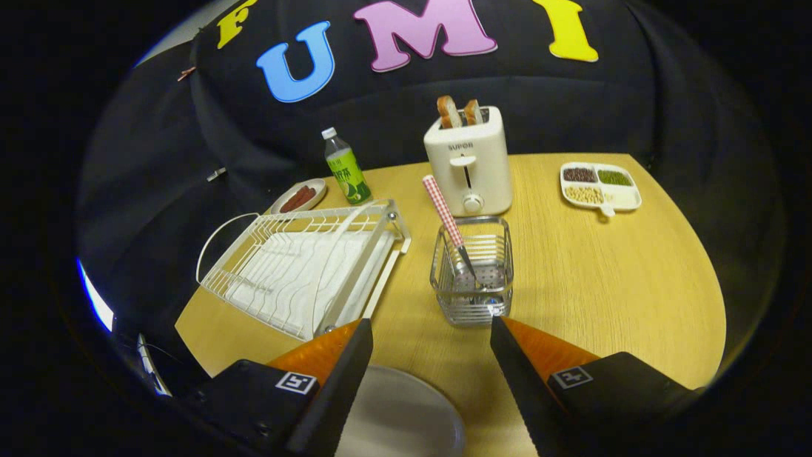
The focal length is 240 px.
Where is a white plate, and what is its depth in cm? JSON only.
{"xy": [316, 182], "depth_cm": 70.0}
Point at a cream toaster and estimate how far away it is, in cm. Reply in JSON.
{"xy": [467, 152], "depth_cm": 31.7}
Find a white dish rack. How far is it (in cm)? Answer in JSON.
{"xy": [303, 267], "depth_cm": 39.8}
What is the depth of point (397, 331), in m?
0.264
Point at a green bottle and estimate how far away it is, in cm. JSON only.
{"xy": [339, 155], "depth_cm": 44.5}
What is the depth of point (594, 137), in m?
0.560
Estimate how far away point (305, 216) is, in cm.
43.3
